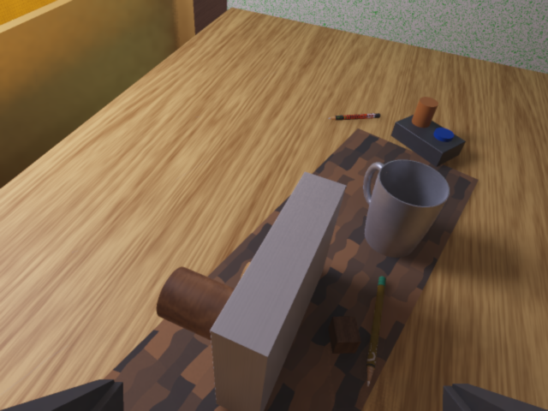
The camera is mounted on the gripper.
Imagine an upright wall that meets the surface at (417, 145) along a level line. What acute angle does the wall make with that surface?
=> About 0°.
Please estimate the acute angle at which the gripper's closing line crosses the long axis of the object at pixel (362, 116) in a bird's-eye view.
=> About 13°.
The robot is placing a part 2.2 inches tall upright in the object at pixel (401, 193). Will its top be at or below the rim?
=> Yes.
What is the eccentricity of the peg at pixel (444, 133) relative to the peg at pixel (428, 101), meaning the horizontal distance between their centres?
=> About 1.8 inches.
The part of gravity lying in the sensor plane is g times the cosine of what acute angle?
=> About 45°.
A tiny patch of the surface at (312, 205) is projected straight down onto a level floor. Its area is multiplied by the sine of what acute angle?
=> About 90°.
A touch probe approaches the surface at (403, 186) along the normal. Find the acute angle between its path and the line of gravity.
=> About 87°.
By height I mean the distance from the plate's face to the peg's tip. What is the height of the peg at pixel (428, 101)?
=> About 1.6 inches.
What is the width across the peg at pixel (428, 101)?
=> About 1.2 inches.
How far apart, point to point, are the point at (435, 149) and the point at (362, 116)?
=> About 5.9 inches.
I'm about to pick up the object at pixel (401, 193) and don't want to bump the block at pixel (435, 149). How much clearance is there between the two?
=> About 5.8 inches.
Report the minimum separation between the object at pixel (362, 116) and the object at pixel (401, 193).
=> About 8.3 inches.
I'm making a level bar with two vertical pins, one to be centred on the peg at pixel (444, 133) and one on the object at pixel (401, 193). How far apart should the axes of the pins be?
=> About 9.1 inches.
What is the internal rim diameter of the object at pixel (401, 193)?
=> About 3.1 inches.
